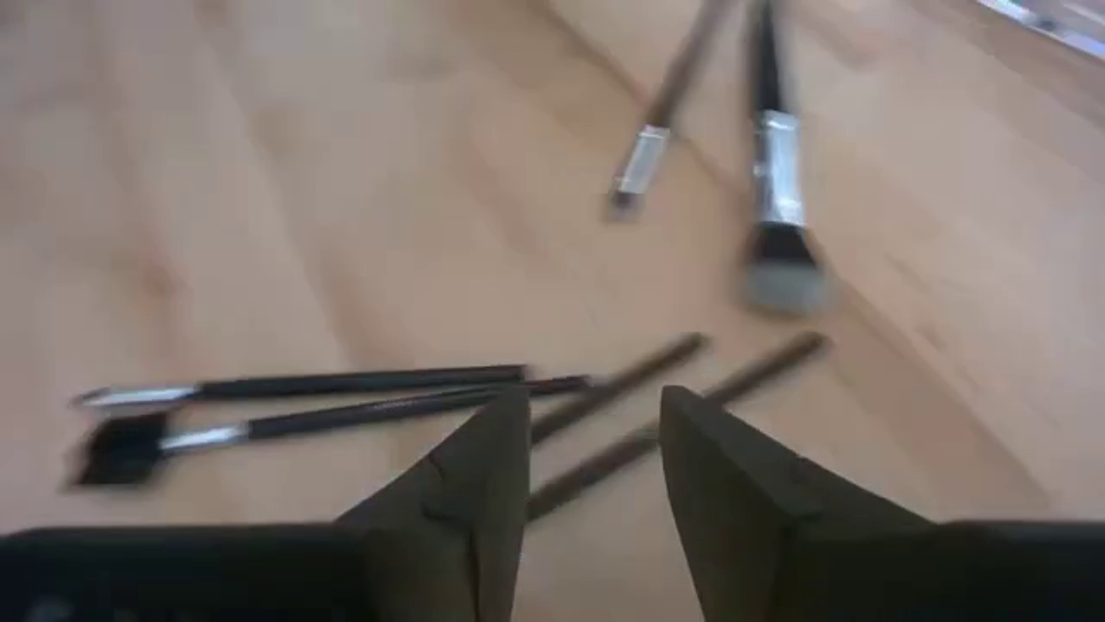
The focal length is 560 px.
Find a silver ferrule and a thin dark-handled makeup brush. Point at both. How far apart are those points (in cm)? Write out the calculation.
Silver ferrule: at (777, 166), depth ≈ 18.5 cm
Thin dark-handled makeup brush: at (132, 443), depth ≈ 17.0 cm
Difference across the image ≈ 22.2 cm
Depth difference = 18.5 - 17.0 = 1.5 cm
Distance = √(difference across the image² + depth difference²) = √(22.2² + 1.5²) = 22.3 cm
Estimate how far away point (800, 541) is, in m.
0.060
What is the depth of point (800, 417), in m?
0.153
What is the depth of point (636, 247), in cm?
18.5
